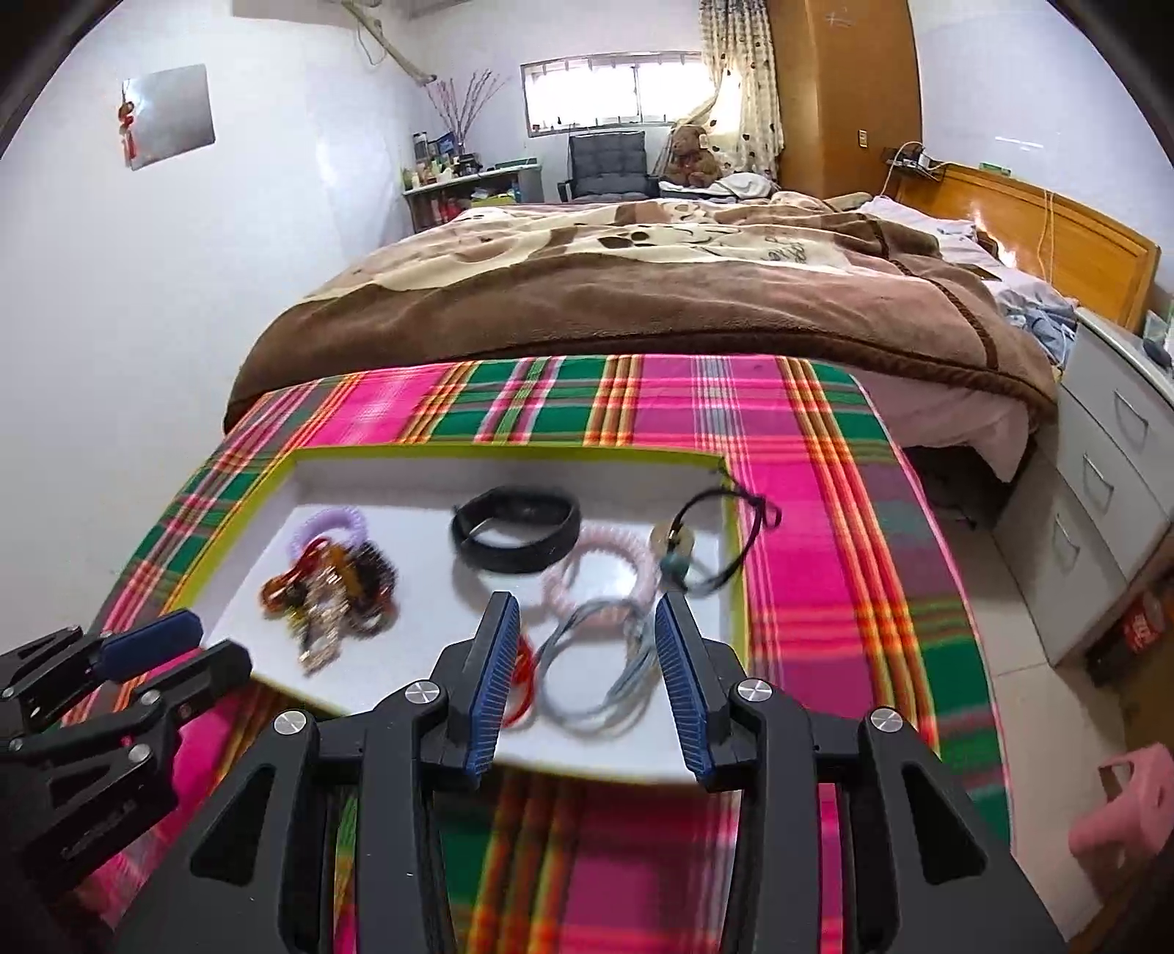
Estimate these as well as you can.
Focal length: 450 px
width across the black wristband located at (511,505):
6 centimetres
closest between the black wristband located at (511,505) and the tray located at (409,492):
the black wristband
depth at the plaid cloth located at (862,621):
17 centimetres
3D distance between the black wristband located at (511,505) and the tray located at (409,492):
8 centimetres
